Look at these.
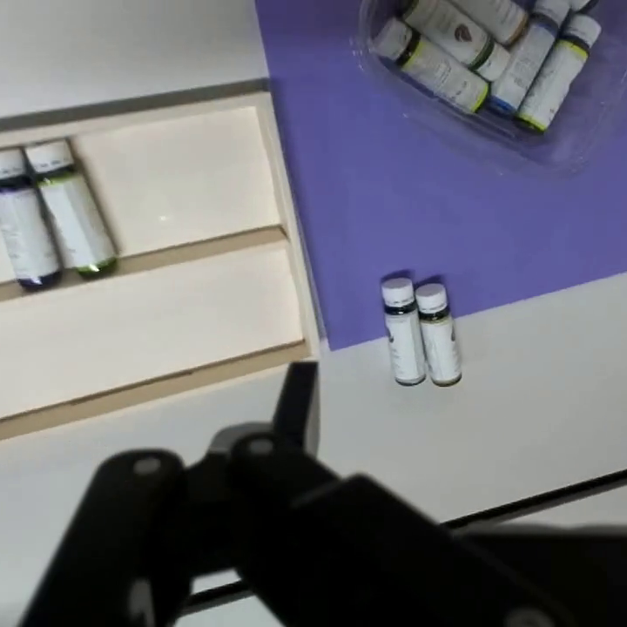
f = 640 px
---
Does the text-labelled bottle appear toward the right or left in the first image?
left

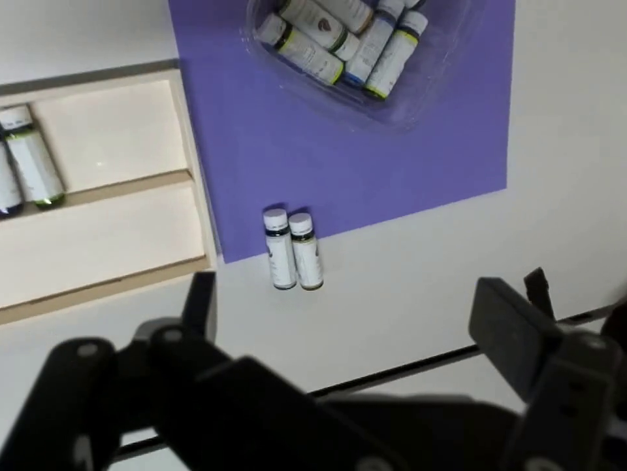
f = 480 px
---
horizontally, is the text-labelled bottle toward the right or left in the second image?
left

